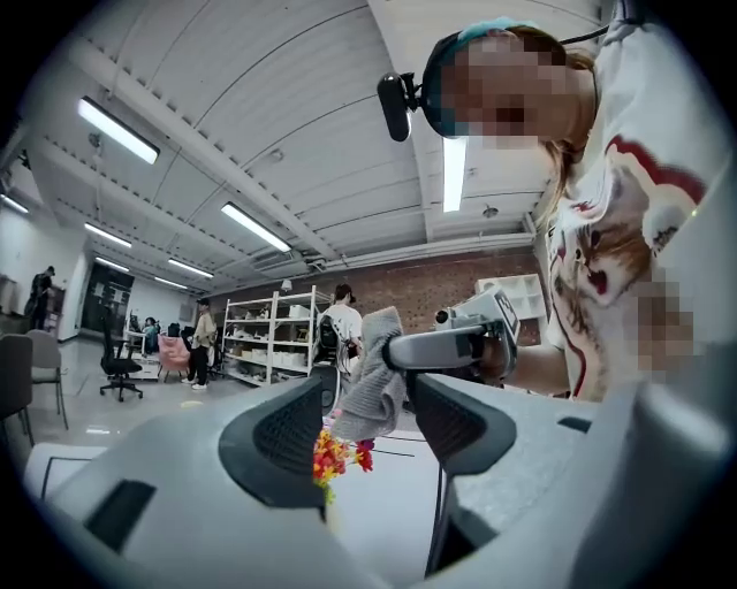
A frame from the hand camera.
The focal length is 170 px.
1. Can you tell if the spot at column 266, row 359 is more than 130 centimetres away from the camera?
Yes.
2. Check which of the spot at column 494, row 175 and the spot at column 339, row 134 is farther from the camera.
spot at column 494, row 175
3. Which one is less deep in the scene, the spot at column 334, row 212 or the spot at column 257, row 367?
spot at column 334, row 212
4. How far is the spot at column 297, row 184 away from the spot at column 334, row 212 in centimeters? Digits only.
70
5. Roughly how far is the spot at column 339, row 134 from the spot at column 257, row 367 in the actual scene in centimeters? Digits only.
445
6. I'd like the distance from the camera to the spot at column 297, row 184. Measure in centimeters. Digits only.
195
